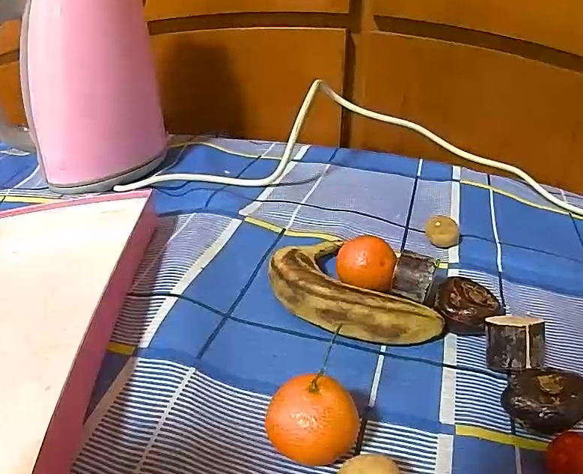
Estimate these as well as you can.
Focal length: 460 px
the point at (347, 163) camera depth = 49.3 cm
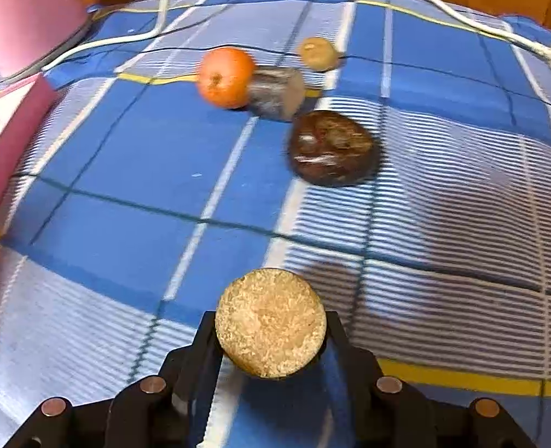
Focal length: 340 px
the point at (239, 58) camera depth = 17.9 cm
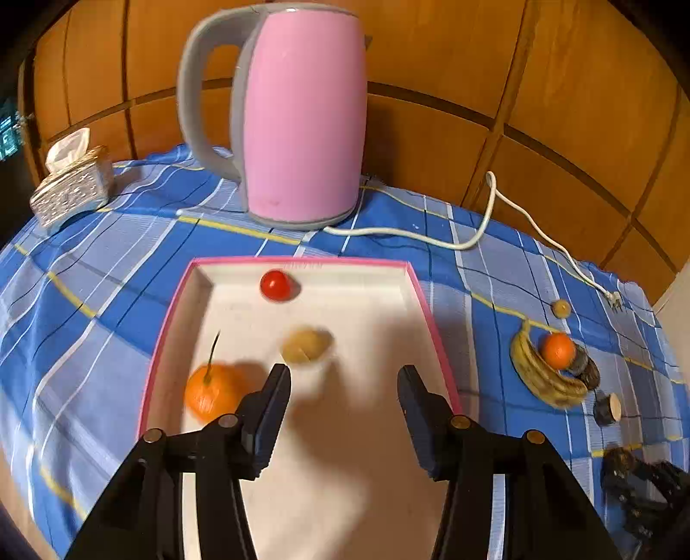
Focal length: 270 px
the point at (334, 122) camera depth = 20.0 cm
